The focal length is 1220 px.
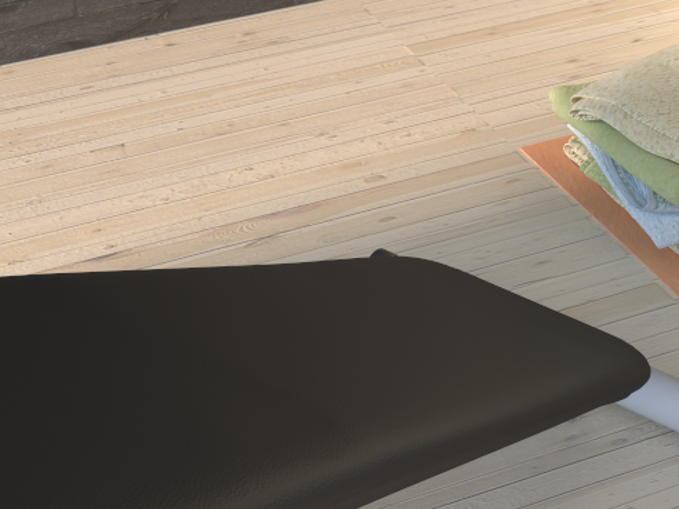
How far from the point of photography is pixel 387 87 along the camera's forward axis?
2.22 metres

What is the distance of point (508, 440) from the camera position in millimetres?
1060

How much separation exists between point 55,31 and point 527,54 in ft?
2.92

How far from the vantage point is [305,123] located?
212 cm

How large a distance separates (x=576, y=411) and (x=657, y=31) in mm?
1377

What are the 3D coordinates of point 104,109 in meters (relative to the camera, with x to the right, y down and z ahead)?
(-0.42, -0.26, 2.14)

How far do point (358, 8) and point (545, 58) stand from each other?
40 centimetres

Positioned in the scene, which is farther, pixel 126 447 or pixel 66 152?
pixel 66 152

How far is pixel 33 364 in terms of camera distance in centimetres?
79

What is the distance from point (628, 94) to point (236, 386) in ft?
3.83

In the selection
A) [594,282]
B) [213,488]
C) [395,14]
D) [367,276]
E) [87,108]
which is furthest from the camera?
[395,14]

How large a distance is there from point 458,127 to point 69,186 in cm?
67

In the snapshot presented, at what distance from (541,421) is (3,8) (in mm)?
1457

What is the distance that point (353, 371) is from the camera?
1016 millimetres

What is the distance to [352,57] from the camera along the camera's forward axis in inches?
90.6

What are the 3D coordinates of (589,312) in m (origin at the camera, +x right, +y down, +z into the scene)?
(0.34, 0.08, 1.75)

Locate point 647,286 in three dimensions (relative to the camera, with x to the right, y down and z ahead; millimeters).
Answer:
(434, 43, 1796)

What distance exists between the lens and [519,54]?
2321 millimetres

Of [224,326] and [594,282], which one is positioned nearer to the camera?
[224,326]

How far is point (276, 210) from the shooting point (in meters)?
1.91

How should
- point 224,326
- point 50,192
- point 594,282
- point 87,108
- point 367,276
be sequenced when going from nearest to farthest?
point 224,326 < point 367,276 < point 594,282 < point 50,192 < point 87,108

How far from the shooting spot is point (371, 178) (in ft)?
6.52
